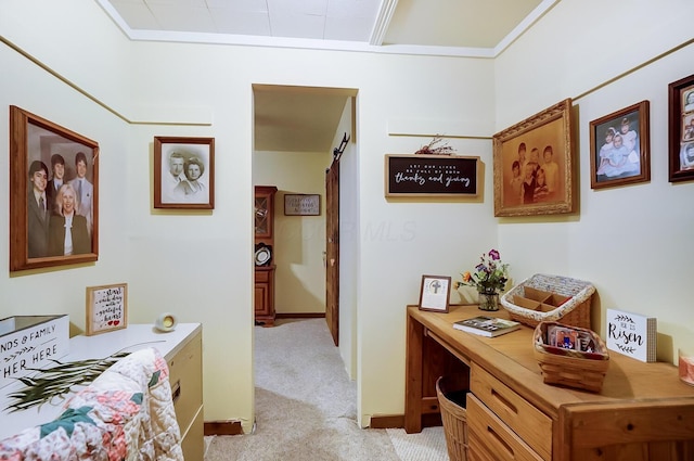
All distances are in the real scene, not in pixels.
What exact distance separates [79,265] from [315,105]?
2.27 metres

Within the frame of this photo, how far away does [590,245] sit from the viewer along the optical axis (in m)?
1.42

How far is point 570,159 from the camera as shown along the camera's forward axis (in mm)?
1473

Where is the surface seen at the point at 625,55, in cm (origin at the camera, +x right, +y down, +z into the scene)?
(111, -69, 126)

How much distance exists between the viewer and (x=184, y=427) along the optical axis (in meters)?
1.36

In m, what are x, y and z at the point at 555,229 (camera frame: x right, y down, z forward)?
(1.06, -0.01, 1.62)

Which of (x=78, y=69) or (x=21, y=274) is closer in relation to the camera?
(x=21, y=274)

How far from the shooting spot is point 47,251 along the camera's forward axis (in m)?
1.29

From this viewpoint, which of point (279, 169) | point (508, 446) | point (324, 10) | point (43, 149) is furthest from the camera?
point (279, 169)

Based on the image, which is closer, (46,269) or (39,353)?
(39,353)

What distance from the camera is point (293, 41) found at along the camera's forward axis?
198 cm

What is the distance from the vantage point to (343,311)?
10.2 ft

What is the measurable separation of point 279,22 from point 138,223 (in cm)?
145

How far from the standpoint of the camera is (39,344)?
1.08m

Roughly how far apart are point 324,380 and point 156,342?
1709 mm

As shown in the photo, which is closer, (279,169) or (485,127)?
(485,127)

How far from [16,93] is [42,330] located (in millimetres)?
857

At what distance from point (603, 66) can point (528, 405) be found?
1.40 meters

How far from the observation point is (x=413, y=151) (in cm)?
205

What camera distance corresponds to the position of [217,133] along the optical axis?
1.94m

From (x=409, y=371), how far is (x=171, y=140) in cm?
201

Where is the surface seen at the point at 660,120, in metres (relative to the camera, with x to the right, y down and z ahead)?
(1.12, -0.39, 1.13)

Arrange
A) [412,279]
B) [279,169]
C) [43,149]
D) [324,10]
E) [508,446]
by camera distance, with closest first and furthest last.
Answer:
[508,446], [43,149], [324,10], [412,279], [279,169]
